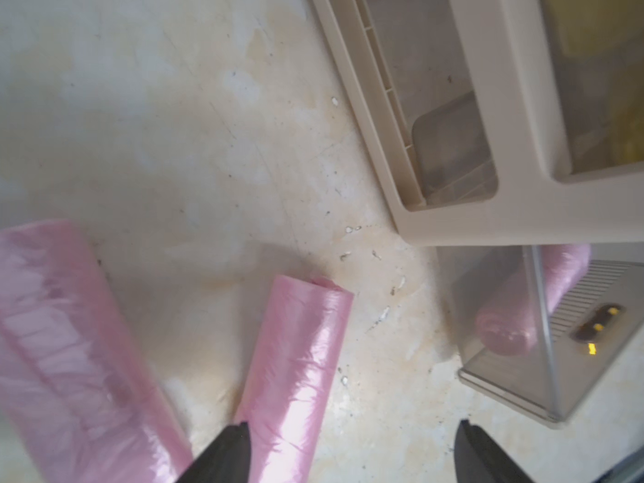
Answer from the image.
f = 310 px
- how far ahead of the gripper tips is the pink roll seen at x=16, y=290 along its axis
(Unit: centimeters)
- ~1.1 centimeters
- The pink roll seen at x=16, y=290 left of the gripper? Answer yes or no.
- yes
